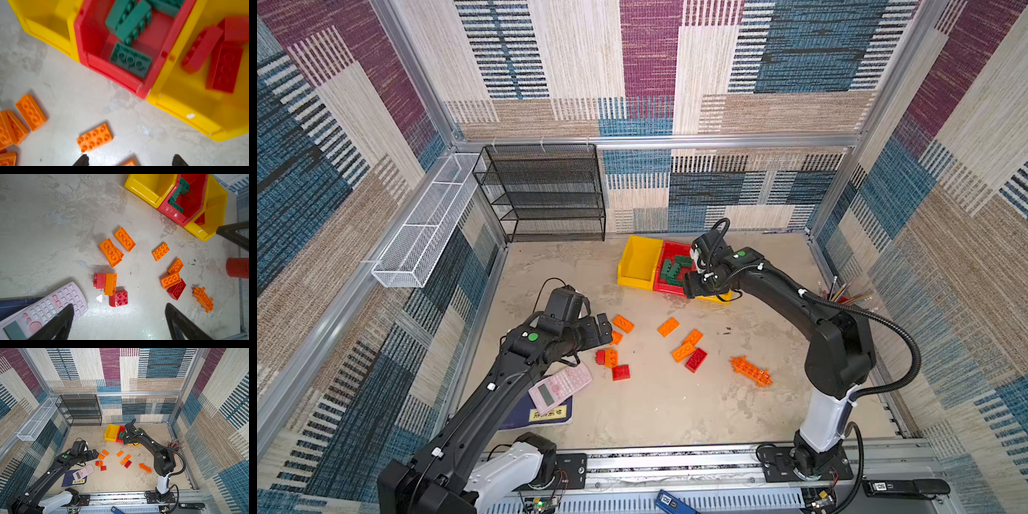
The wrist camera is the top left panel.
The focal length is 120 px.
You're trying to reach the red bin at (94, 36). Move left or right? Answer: Left.
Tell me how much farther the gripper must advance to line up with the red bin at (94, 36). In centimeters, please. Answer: Roughly 14.1 cm.
